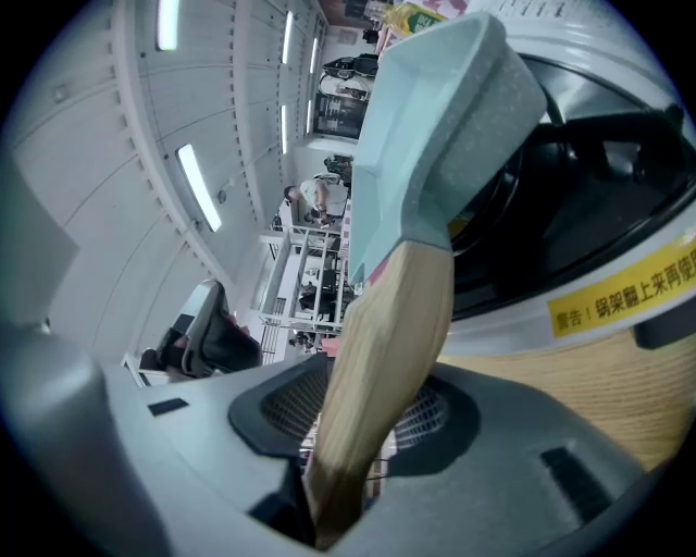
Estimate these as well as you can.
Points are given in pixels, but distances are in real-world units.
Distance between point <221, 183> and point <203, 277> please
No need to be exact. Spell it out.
one hundred sixty-three centimetres
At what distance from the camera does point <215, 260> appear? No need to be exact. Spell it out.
two hundred twenty-two centimetres
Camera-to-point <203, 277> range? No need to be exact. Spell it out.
two hundred eighteen centimetres
